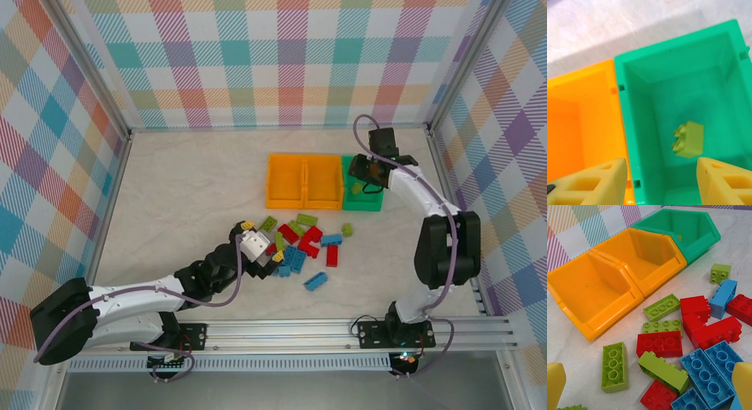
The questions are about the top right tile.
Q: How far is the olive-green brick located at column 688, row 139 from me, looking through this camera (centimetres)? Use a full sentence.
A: The olive-green brick located at column 688, row 139 has a depth from the camera of 17.0 cm.
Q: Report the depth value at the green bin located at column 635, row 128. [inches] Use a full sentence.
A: In this image, the depth of the green bin located at column 635, row 128 is roughly 6.1 in.
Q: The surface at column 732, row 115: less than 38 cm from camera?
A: yep
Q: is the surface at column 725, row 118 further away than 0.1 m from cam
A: yep
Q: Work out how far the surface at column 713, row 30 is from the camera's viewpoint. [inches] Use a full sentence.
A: Measured from the camera, the surface at column 713, row 30 is 5.7 in away.
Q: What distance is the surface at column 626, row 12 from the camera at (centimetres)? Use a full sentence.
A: The z-distance from the camera to the surface at column 626, row 12 is 27.1 cm.
